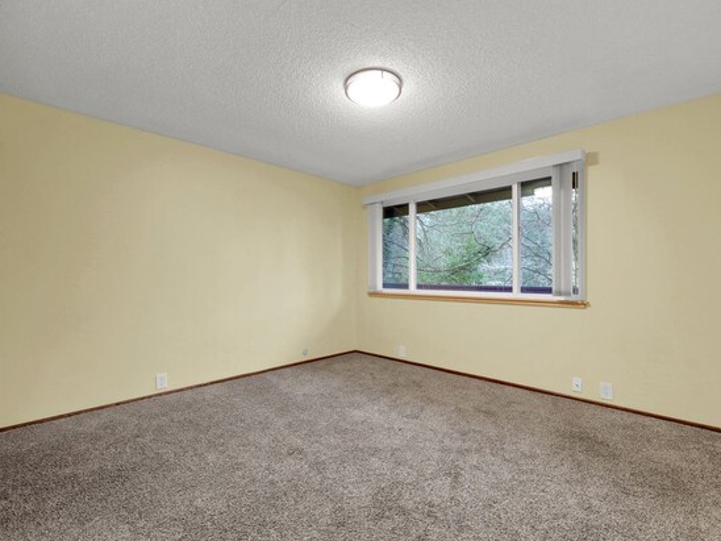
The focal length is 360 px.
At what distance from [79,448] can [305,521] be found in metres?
1.63

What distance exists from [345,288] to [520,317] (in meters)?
2.28

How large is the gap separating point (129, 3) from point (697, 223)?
3.67 m

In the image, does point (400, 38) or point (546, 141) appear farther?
point (546, 141)

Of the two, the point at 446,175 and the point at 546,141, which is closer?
the point at 546,141

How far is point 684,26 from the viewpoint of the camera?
1.81m

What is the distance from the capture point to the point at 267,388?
3.37m

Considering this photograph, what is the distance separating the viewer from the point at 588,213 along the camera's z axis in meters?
2.99

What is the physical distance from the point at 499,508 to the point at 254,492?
3.85 feet

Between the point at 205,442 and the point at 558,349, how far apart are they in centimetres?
291

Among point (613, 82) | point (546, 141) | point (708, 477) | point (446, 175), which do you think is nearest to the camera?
point (708, 477)

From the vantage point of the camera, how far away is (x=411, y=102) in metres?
2.60

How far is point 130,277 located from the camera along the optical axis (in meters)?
3.02

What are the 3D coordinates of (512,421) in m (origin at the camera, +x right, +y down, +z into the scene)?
(1.12, 1.12, 2.62)

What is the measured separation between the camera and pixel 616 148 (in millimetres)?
2865

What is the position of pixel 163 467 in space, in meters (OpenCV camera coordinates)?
(-1.10, 1.11, 1.99)

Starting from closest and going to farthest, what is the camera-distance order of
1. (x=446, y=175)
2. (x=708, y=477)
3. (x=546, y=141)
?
1. (x=708, y=477)
2. (x=546, y=141)
3. (x=446, y=175)

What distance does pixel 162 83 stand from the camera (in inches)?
92.6

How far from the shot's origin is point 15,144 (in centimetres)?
252

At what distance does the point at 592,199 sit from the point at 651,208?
405 mm

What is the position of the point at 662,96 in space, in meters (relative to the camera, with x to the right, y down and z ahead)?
(2.11, -1.21, 2.50)

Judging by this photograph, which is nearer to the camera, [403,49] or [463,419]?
[403,49]

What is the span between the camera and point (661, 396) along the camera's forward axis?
264 cm
